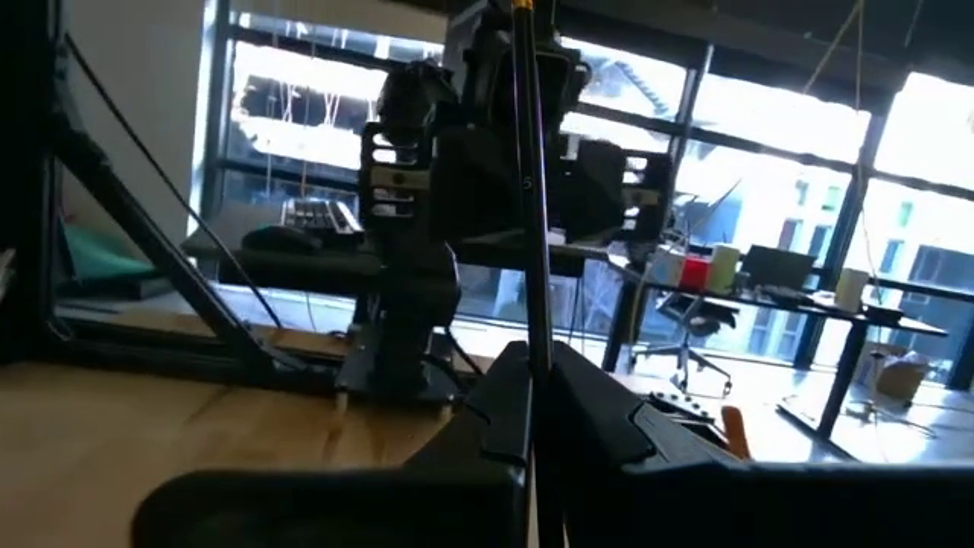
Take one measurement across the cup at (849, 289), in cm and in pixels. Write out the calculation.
Actual size ≈ 19.8 cm
Edge pixels: (844, 309), (856, 270)
Size in pixels = √((856 − 844)² + (309 − 270)²) = 41 px
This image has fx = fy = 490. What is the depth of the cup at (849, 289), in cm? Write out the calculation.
Depth = focal length × actual size ÷ size in pixels = 490 × 19.8 ÷ 41 = 236.6 cm
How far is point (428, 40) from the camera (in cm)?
318.9
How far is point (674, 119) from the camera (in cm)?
350.7
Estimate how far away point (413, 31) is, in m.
3.16
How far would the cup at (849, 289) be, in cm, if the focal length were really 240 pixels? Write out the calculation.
Depth = focal length × actual size ÷ size in pixels = 240 × 19.8 ÷ 41 = 115.9 cm
